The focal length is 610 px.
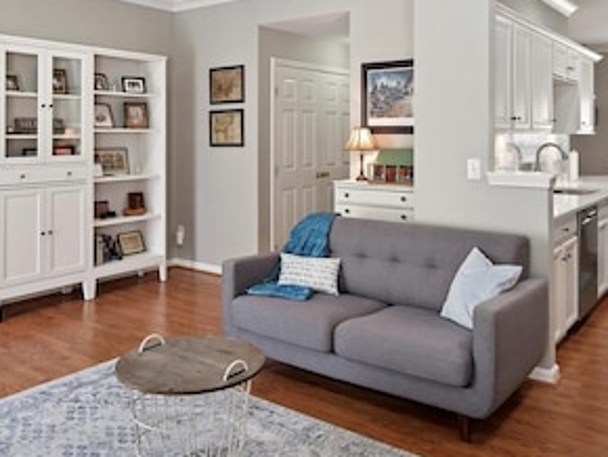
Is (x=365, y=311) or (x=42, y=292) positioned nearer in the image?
(x=365, y=311)

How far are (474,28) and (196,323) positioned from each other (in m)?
2.82

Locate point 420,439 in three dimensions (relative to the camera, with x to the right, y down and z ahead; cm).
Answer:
(52, 93, 297)

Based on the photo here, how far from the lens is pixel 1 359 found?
3836 millimetres

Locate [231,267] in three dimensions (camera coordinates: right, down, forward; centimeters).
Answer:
(-43, 21, 367)

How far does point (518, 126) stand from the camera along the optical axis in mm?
4563

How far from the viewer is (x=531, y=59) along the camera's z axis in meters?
4.68

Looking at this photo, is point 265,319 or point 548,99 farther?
point 548,99

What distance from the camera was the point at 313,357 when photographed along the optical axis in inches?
131

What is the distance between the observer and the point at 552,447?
9.63 feet

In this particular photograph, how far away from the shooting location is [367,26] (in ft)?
15.8

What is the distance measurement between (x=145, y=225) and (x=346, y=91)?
271 centimetres

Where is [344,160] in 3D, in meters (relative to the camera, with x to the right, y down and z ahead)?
(0.46, -0.81, 6.89)

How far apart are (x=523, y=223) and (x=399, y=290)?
791 millimetres

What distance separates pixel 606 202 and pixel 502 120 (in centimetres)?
143

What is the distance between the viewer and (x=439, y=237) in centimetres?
354

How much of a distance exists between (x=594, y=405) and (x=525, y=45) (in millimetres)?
2581

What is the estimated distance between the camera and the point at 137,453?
277cm

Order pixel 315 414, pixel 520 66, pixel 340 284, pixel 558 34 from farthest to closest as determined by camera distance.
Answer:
pixel 558 34 → pixel 520 66 → pixel 340 284 → pixel 315 414

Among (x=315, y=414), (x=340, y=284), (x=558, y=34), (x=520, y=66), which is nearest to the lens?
(x=315, y=414)

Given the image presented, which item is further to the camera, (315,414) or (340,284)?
(340,284)

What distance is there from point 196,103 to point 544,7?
341cm

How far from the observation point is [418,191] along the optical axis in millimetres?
3864
